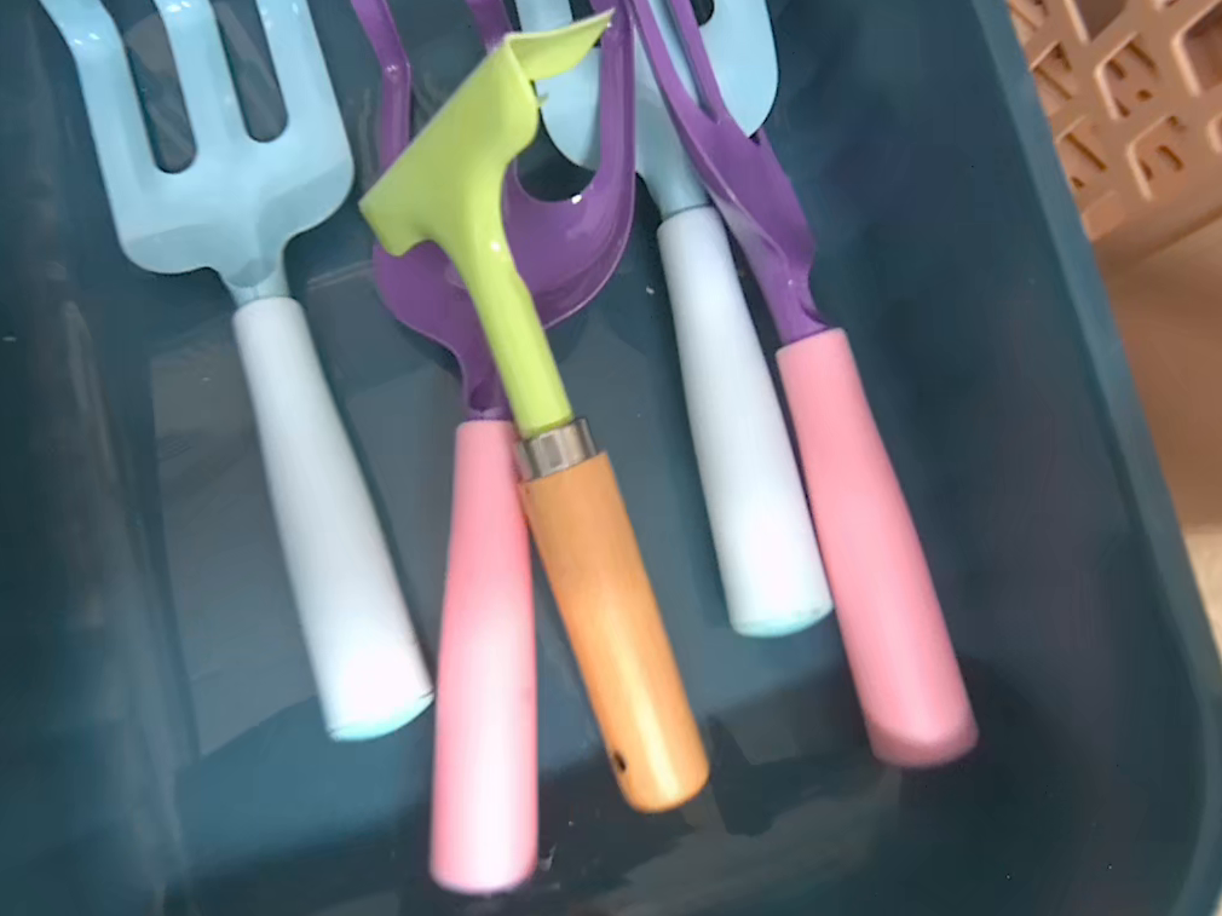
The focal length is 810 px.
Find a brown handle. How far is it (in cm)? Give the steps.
Location: (578, 519)
Opposite edges: (575, 652), (662, 623)
Span in pixels = sqrt((662 - 575)^2 + (652 - 623)^2) = 92 px
Real span ≈ 2.0 cm
Distance from the camera = focal length * real span / span in pixels = 810 * 2.0 / 92 = 17.6 cm
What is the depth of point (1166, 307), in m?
0.216
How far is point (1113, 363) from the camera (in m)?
0.167
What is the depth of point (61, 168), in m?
0.202
